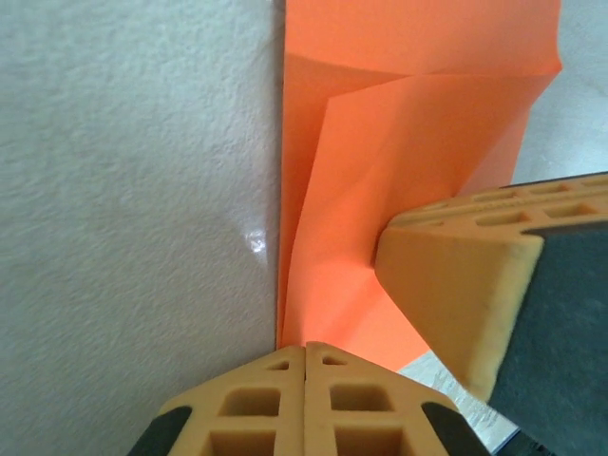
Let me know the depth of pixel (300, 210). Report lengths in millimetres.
The camera is 79 millimetres from pixel (300, 210).

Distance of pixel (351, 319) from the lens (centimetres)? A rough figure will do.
Roughly 10 centimetres from the viewpoint.

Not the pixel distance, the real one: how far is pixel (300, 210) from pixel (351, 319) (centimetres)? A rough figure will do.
Around 4 centimetres, point to point.

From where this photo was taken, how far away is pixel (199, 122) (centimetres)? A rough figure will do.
The camera is 6 centimetres from pixel (199, 122).

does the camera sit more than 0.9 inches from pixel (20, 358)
yes

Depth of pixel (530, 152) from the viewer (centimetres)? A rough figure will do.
It's about 13 centimetres away.

